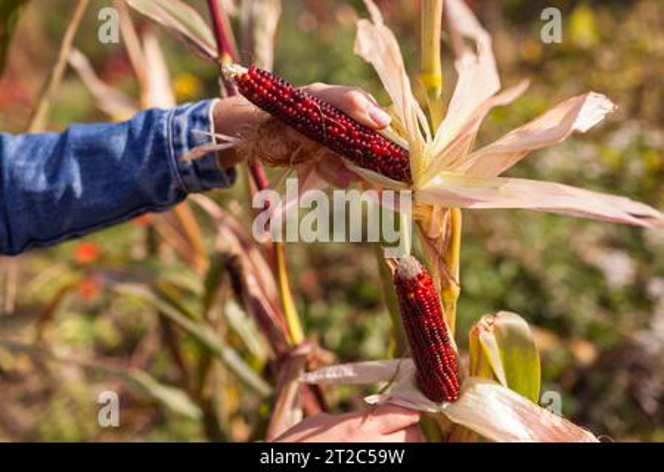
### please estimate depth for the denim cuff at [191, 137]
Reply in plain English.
Close to 1.008 metres.

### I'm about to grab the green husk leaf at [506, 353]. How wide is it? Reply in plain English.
Best guess: 0.057 metres.

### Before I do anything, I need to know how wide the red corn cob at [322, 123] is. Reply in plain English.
About 0.028 metres across.

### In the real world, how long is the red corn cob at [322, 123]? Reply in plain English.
Approximately 0.160 metres.

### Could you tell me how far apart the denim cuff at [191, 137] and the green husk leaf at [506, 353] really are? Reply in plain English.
Roughly 0.317 metres.

